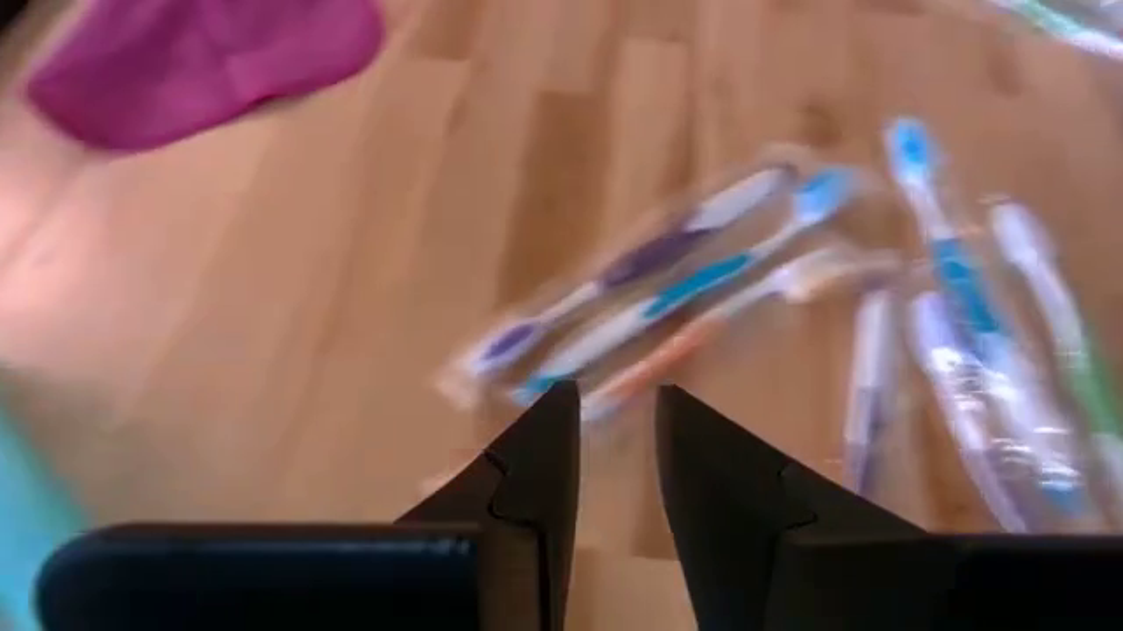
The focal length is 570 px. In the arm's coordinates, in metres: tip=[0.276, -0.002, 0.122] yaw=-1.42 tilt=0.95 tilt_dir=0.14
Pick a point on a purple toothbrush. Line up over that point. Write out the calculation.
Purple toothbrush: at (504, 344)
Where the gripper would land: (591, 551)
Error right in the image: about -0.034 m
Error up in the image: about 0.081 m
Image right, in the arm's axes = (cos(yaw), sin(yaw)) = (cos(-1.42), sin(-1.42)) = (0.150, -0.989)
Image up, in the arm's axes = (-sin(yaw), cos(yaw)) = (0.989, 0.150)
Move = error right * image right + error up * image up = -0.034 * (0.150, -0.989) + 0.081 * (0.989, 0.150) = (0.075, 0.046) m
New position = tip + move = (0.276, -0.002) + (0.075, 0.046) = (0.351, 0.044) m
Distance to move = sqrt(0.075^2 + 0.046^2) = 0.088 m
Lined up before the move (within 0.02 m)? 0.088 >= 0.02, so no
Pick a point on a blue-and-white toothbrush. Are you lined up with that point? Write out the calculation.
Blue-and-white toothbrush: at (1036, 423)
Where the gripper would land: (591, 551)
Error right in the image: about 0.170 m
Error up in the image: about 0.042 m
Image right, in the arm's axes = (cos(yaw), sin(yaw)) = (cos(-1.42), sin(-1.42)) = (0.150, -0.989)
Image up, in the arm's axes = (-sin(yaw), cos(yaw)) = (0.989, 0.150)
Move = error right * image right + error up * image up = 0.170 * (0.150, -0.989) + 0.042 * (0.989, 0.150) = (0.067, -0.162) m
New position = tip + move = (0.276, -0.002) + (0.067, -0.162) = (0.343, -0.164) m
Distance to move = sqrt(0.067^2 + (-0.162)^2) = 0.175 m
Lined up (within 0.02 m)? 0.175 >= 0.02, so no
